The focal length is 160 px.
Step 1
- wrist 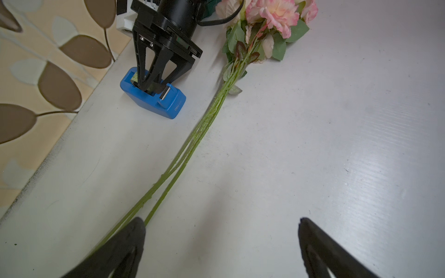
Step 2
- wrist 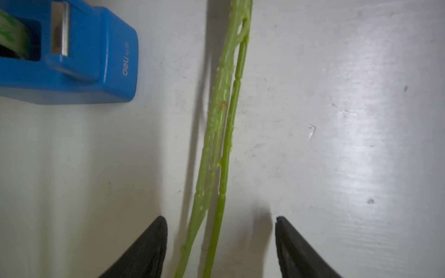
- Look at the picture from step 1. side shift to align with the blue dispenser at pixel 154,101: Left by 4.8 inches
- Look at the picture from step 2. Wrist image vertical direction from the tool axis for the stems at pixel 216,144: Up
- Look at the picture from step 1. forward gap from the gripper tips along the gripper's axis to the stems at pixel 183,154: 6.5 inches
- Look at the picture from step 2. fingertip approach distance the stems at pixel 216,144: 1.1 inches
